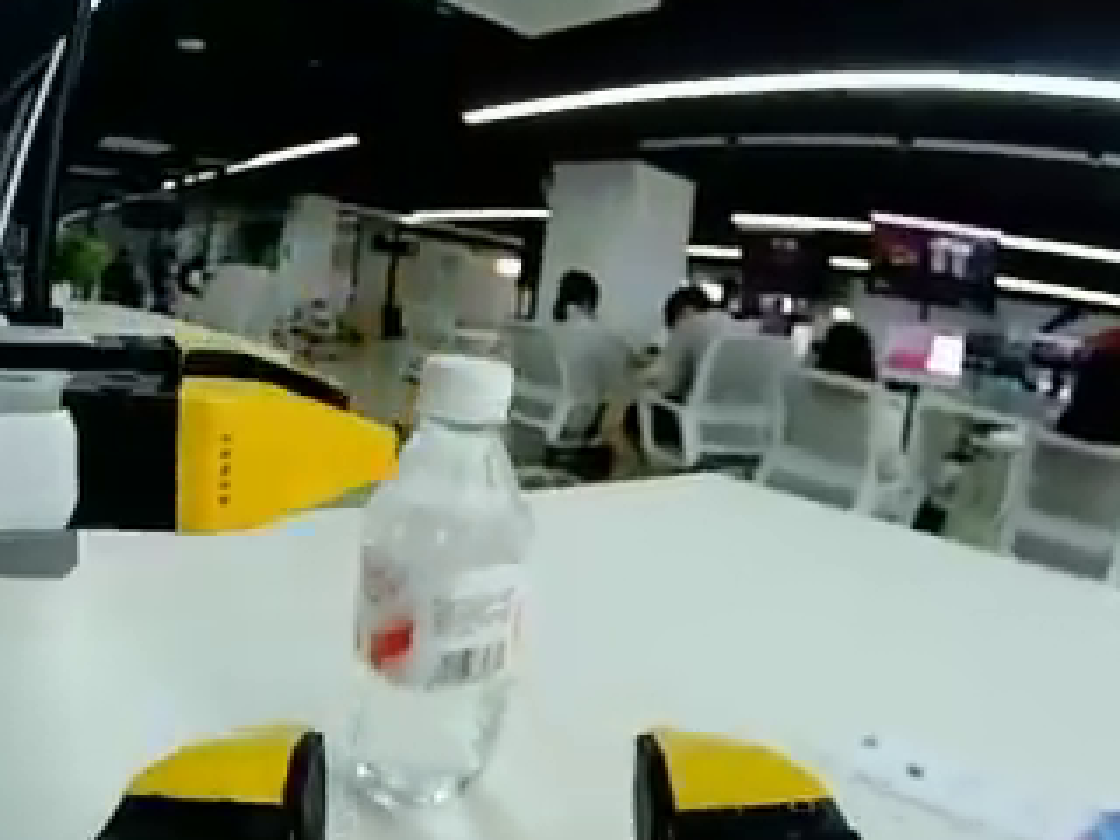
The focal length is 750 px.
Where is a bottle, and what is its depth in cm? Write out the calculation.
Location: (449, 519)
Edge pixels: (363, 574), (520, 587)
Apparent size = √((520 - 363)² + (587 - 574)²) = 158 px
True size ≈ 5.7 cm
Distance from the camera = focal length · true size / apparent size = 750 · 5.7 / 158 = 27.1 cm
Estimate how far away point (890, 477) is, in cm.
247.1
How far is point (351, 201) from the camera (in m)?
5.424
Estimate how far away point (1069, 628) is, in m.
0.491
